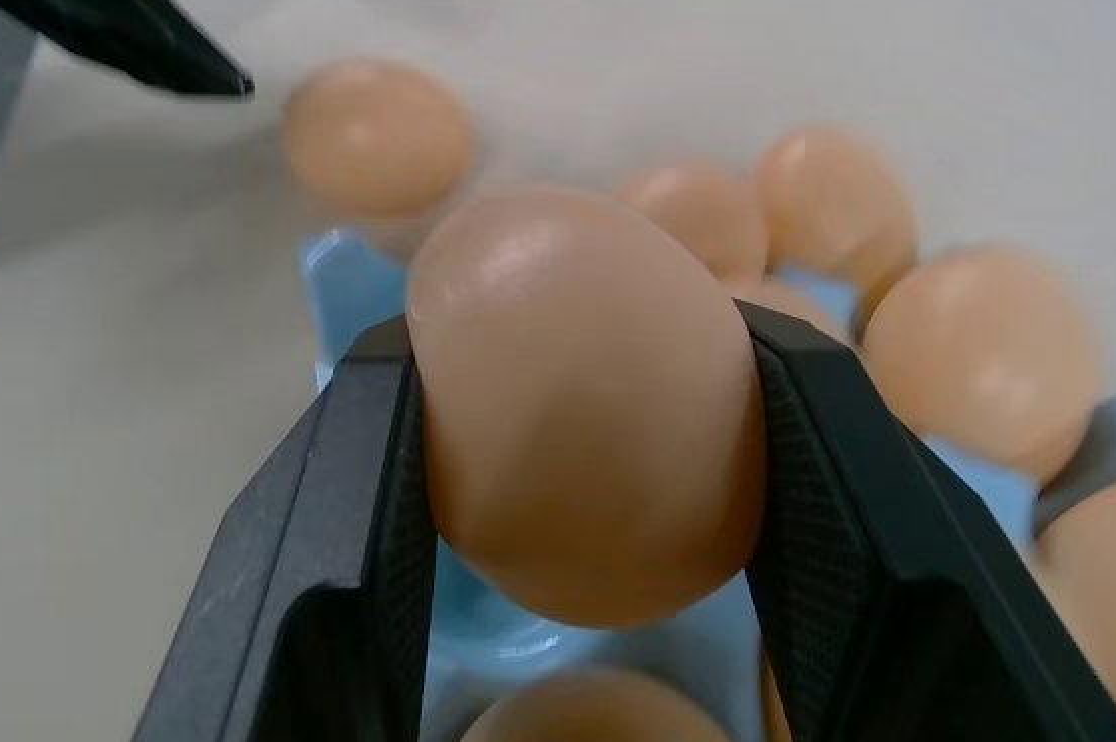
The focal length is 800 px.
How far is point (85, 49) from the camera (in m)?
0.182
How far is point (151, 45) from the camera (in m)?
0.171
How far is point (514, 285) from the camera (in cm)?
7.4
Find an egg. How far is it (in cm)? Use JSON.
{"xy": [595, 444], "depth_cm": 7.0}
